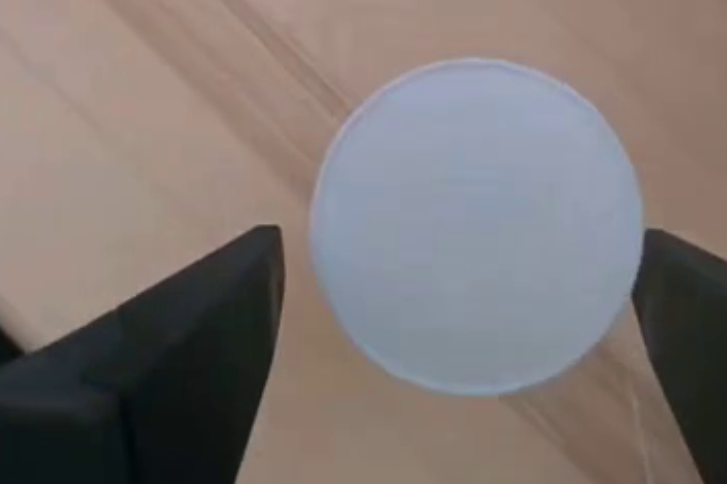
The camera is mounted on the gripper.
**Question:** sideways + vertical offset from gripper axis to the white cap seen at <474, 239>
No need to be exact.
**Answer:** right 0 cm, then up 1 cm

